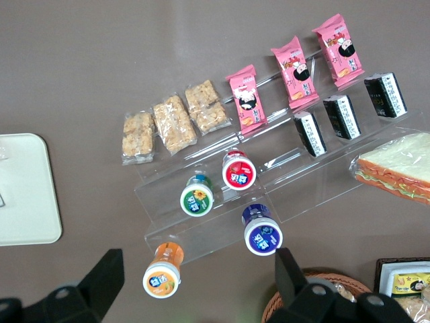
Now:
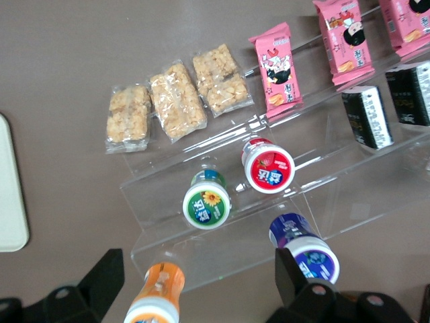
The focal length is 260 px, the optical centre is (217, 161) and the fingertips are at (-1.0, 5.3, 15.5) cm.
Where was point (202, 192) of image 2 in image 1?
[193, 191]
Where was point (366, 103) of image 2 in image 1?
[305, 125]
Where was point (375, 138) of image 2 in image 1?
[314, 149]
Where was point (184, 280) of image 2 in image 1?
[183, 255]
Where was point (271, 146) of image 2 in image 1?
[239, 157]
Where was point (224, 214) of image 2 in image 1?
[209, 205]
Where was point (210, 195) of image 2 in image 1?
[199, 192]
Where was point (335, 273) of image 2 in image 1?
[280, 240]
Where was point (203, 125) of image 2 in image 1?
[194, 142]
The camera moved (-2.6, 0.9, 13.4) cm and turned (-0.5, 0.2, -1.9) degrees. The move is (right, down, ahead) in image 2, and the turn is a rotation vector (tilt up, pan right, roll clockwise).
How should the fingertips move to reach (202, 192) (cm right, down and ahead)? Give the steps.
Match in image 1: (193, 191)
Lens distortion: small
Corrected for the turn = (193, 191) rotated by (0.5, -0.2, 1.9) degrees = (191, 188)
Parallax in x = 191 - 202 = -11 px
Pixels from centre = 191 - 217 = -26 px
Depth = (focal length * move right - pixels from centre * move ahead) / parallax = (260 * (-2.6) - (-26) * 13.4) / (-11) = (-676 - (-348.4)) / (-11) = -327.6 / (-11) = 29.8 cm
Right of the camera = (x - centre x) * depth / focal length = (202 - 217) * 29.8 / 260 = -1.7 cm
Down from the camera = (y - centre y) * depth / focal length = (192 - 161) * 29.8 / 260 = 3.6 cm
From the fingertips = (right, down, depth) - fingertips = (-1.7, 3.6, 29.8) - (-1.0, 5.3, 15.5) = (-0.7, -1.7, 14.3) cm
Between the fingers? no
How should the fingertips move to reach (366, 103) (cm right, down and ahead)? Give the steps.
Match in image 1: (305, 125)
Lens distortion: small
Corrected for the turn = (305, 125) rotated by (0.5, -0.2, 1.9) degrees = (305, 126)
Parallax in x = 305 - 366 = -61 px
Pixels from centre = 305 - 217 = 88 px
Depth = (focal length * move right - pixels from centre * move ahead) / parallax = (260 * (-2.6) - 88 * 13.4) / (-61) = (-676 - 1179.2) / (-61) = -1855.2 / (-61) = 30.4 cm
Right of the camera ~ 17.5 cm
Down from the camera ~ -6.9 cm
From the fingertips = (right, down, depth) - fingertips = (17.5, -6.9, 30.4) - (-1.0, 5.3, 15.5) = (18.5, -12.2, 14.9) cm
Between the fingers? no
